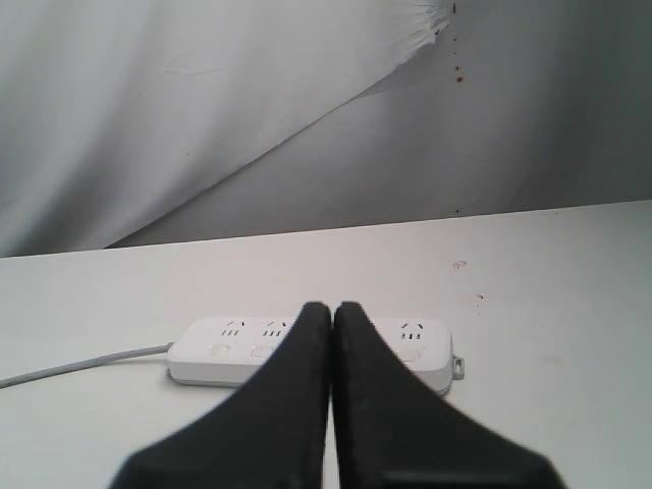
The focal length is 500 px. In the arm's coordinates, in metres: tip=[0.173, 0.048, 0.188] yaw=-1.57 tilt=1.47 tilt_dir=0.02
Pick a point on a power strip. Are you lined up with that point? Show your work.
Power strip: pixel (219, 351)
Spot straight below the gripper: below the image
Error right in the image: about -0.123 m
Error up in the image: about 0.253 m
Image right, in the arm's axes = (cos(yaw), sin(yaw)) = (cos(-1.57), sin(-1.57)) = (0.001, -1.000)
Image up, in the arm's axes = (-sin(yaw), cos(yaw)) = (1.000, 0.001)
Move = error right * image right + error up * image up = -0.123 * (0.001, -1.000) + 0.253 * (1.000, 0.001) = (0.253, 0.123) m
Goal = tip + move = (0.173, 0.048) + (0.253, 0.123) = (0.426, 0.171) m
Distance to move = sqrt(0.253^2 + 0.123^2) = 0.281 m
Lined up (within 0.02 m)? 0.281 >= 0.02, so no
